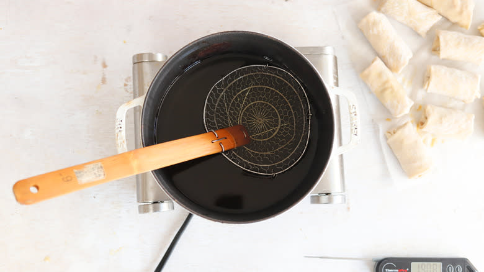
> How far away does the spider strainer at (262,117) sit from the point where this was shot (millimetres)?
625
> What's the depth to the rolled spring roll at (386,41) (millimetres)?
722
> How far into the scene is the black pot at (215,171), counting from the camera (millimetres)?
617
> the depth at the bamboo handle at (128,164) (millimetres)?
484
> So how far away from us is the point at (69,137) in this picture (millimetres)?
750
> Compute the depth of the point at (448,108) in camera coordinates. (in millimetres)
737
> quick q: the point at (473,220) under 300 mm from the cam? (yes/no)
No
